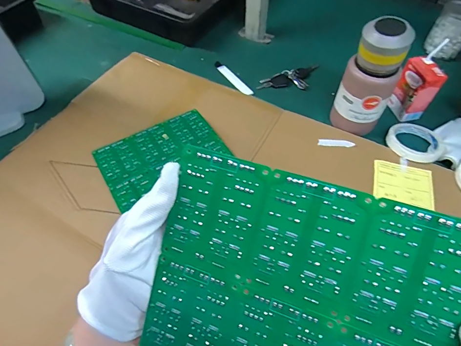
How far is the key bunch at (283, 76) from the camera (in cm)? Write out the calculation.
Opposite edges: (256, 88), (318, 66)
Actual size ≈ 15.0 cm
Apparent size = √((318 − 256)² + (88 − 66)²) = 66 px
Focal length ≈ 310 px
Depth = focal length × actual size ÷ apparent size = 310 × 15.0 ÷ 66 = 70.5 cm
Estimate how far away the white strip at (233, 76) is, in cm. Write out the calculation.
Opposite edges: (215, 62), (250, 95)
Actual size ≈ 11.2 cm
Apparent size = √((250 − 215)² + (95 − 62)²) = 48 px
Depth = focal length × actual size ÷ apparent size = 310 × 11.2 ÷ 48 = 72.3 cm
